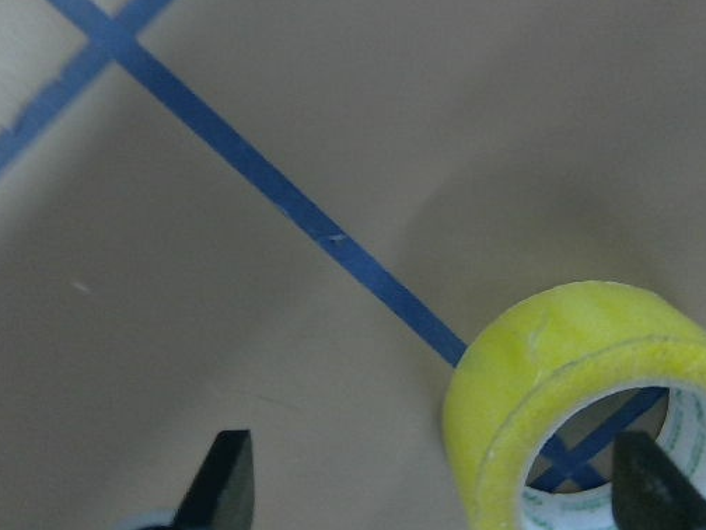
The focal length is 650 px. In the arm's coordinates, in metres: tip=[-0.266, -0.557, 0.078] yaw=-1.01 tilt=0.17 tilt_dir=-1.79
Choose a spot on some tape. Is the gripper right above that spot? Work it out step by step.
Tape: at (577, 344)
Where the gripper would land: (384, 322)
Gap right in the picture ~ 0.059 m
Gap up in the picture ~ 0.003 m
Picture right, in the arm's axes = (cos(yaw), sin(yaw)) = (cos(-1.01), sin(-1.01)) = (0.532, -0.847)
Picture up, in the arm's axes = (-sin(yaw), cos(yaw)) = (0.847, 0.532)
Move = gap right * picture right + gap up * picture up = 0.059 * (0.532, -0.847) + 0.003 * (0.847, 0.532) = (0.034, -0.048) m
Target = tip + move = (-0.266, -0.557) + (0.034, -0.048) = (-0.232, -0.605) m
Length of the move = sqrt(0.034**2 + (-0.048)**2) = 0.059 m
Lined up (within 0.02 m)? 0.059 >= 0.02, so no
